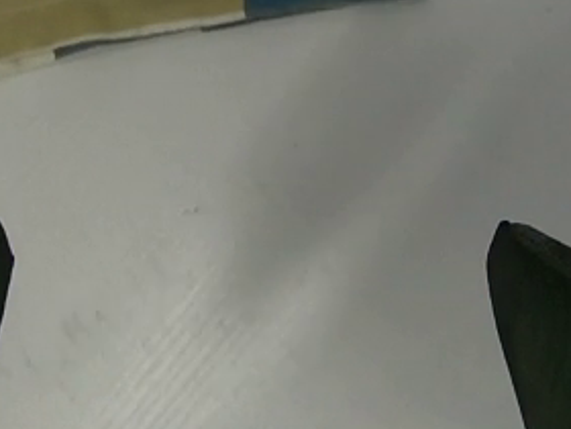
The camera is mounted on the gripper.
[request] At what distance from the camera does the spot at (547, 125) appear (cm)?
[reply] 29.7 cm
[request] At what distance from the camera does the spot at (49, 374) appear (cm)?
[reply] 31.1 cm
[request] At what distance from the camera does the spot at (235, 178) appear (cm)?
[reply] 30.8 cm
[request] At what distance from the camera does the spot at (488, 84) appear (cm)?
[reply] 29.9 cm
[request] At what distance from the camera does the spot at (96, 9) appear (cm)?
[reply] 31.2 cm
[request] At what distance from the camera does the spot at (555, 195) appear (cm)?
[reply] 29.7 cm
